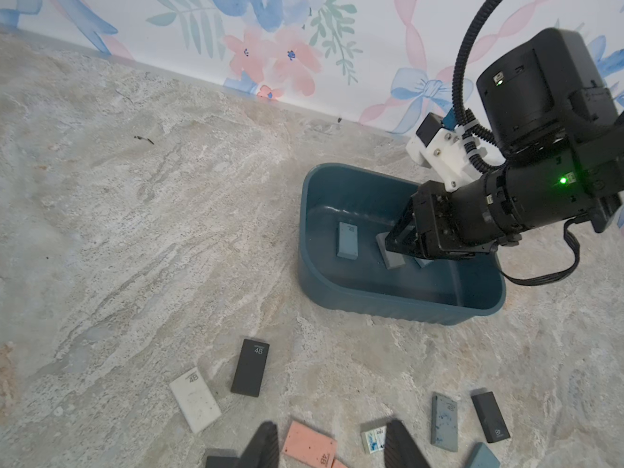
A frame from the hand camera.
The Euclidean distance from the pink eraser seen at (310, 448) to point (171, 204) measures 27.5 centimeters.
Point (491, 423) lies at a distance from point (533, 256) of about 29.4 centimeters.
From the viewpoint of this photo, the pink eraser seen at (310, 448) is 26.0 centimeters away.
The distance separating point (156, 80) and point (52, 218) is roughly 24.1 centimeters.
